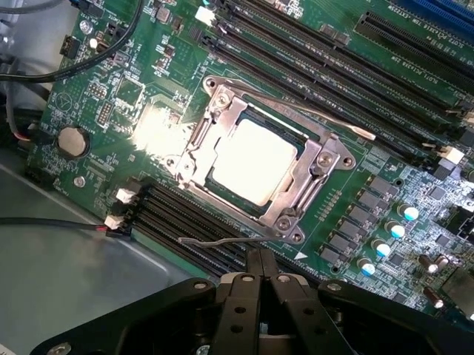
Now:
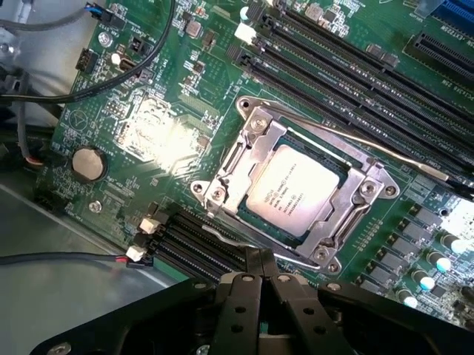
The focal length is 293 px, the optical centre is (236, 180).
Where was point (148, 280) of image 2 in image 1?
[126, 249]
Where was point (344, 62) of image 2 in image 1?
[299, 42]
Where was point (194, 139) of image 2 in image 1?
[166, 117]
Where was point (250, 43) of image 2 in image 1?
[210, 24]
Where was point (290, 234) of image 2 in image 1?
[254, 204]
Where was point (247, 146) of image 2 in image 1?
[213, 122]
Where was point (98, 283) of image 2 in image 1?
[80, 251]
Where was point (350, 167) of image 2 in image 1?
[307, 139]
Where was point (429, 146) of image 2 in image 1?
[382, 119]
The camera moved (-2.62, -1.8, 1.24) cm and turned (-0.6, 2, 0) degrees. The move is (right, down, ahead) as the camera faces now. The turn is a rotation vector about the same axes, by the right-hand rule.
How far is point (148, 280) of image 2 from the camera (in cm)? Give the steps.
Match in image 1: (126, 249)
Lens distortion: small
Without the rotation = (126, 249) rotated by (0.6, -2, 0) degrees = (114, 247)
Disparity in x = 114 - 148 = -34 px
Pixels from centre = 114 - 236 = -122 px
Depth = (focal length × move right - pixels from centre × move ahead) / disparity = (293 × (-2.62) - (-122) × 1.24) / (-34) = (-767.66 - (-151.28)) / (-34) = -616.38 / (-34) = 18.1 cm
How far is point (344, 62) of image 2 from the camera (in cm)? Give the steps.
Match in image 1: (299, 42)
Lens distortion: small
Without the rotation = (299, 42) rotated by (0.6, -2, 0) degrees = (289, 39)
Disparity in x = 289 - 344 = -55 px
Pixels from centre = 289 - 236 = 53 px
Depth = (focal length × move right - pixels from centre × move ahead) / disparity = (293 × (-2.62) - 53 × 1.24) / (-55) = (-767.66 - 65.72) / (-55) = -833.38 / (-55) = 15.2 cm
